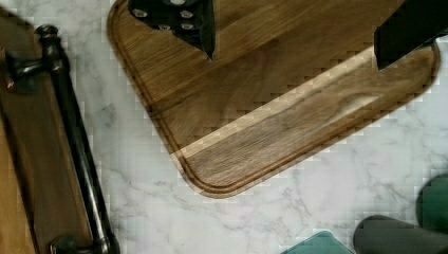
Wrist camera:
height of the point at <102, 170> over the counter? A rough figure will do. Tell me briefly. Its height is 0 cm.
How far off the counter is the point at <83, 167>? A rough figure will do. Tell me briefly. Its height is 8 cm.
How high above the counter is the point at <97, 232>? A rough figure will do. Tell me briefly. It's 8 cm up.
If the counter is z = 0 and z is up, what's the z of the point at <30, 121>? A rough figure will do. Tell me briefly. It's 7 cm up.
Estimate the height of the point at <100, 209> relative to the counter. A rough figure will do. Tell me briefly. It's 8 cm up.
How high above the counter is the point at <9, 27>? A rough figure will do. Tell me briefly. Its height is 6 cm.
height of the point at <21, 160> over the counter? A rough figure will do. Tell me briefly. Its height is 11 cm.
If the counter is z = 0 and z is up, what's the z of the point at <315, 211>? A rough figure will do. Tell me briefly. It's 0 cm up.
